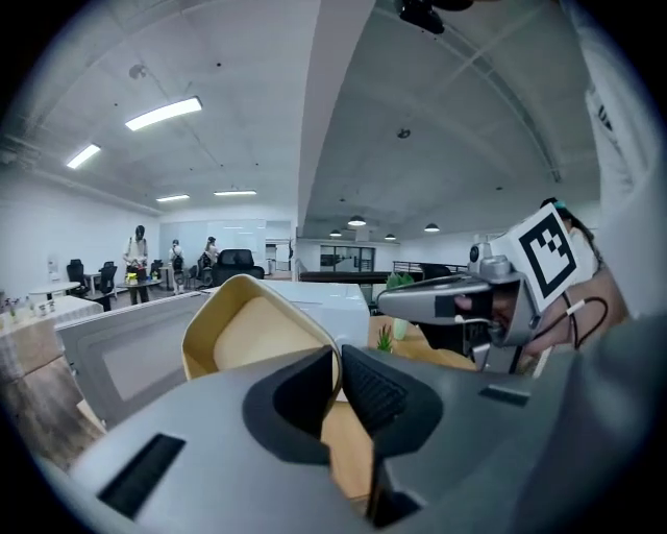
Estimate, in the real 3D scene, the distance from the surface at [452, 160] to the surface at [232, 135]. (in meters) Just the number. 4.94
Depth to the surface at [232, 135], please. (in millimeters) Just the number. 2393
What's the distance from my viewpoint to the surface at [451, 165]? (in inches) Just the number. 115
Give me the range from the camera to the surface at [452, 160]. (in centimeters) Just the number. 271
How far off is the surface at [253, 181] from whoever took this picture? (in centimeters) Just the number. 458
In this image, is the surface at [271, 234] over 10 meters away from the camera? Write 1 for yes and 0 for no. 0
